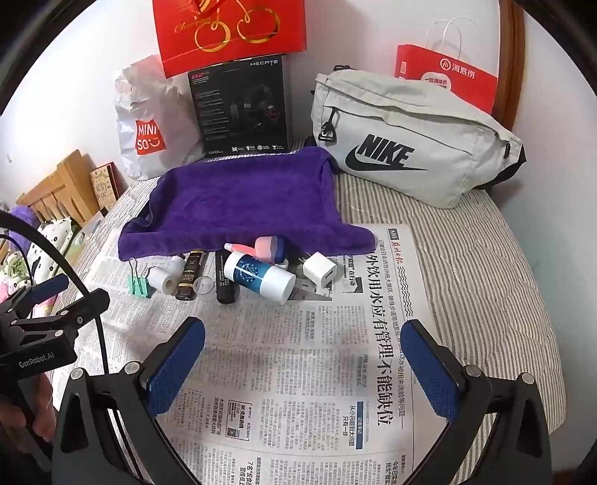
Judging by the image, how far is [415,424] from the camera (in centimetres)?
15.4

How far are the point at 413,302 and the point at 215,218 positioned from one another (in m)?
0.309

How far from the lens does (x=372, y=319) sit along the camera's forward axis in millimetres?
232

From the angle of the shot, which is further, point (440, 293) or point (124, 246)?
point (124, 246)

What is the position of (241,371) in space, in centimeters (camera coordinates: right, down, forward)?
(-6.0, 11.5, 19.7)

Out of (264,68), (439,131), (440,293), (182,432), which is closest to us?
(182,432)

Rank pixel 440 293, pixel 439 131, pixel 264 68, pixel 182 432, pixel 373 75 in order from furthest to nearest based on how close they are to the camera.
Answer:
pixel 264 68 > pixel 373 75 > pixel 439 131 > pixel 440 293 > pixel 182 432

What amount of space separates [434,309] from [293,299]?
0.547 ft

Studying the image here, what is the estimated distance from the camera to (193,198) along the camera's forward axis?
387 mm

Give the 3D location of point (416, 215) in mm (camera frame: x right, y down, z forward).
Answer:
(185, -63, 342)

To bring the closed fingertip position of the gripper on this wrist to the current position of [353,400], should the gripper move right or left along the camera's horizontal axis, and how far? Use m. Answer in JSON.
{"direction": "right", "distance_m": 0.045}

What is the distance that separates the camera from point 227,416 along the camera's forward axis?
0.168 metres

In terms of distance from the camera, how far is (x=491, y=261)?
0.894 ft

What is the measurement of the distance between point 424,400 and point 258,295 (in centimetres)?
21.5

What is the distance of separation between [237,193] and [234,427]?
35.5 centimetres

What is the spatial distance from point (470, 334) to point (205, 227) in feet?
1.300

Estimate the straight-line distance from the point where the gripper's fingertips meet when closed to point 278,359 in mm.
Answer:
103

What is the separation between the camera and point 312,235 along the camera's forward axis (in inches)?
10.80

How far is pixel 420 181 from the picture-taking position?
334 millimetres

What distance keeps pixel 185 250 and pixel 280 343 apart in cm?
19.3

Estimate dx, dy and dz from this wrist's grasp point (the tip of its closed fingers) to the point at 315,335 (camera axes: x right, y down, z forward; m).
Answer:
(0.012, 0.047, 0.093)

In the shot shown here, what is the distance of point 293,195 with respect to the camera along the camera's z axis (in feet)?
1.222

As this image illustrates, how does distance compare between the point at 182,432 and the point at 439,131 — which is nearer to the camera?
the point at 182,432

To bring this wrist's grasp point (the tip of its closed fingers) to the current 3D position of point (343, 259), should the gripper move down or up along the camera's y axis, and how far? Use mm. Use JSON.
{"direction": "up", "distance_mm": 30}

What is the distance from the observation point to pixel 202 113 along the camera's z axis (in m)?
0.412

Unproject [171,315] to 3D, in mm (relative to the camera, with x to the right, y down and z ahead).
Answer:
(-161, 76, 240)

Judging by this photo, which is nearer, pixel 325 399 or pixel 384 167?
pixel 325 399
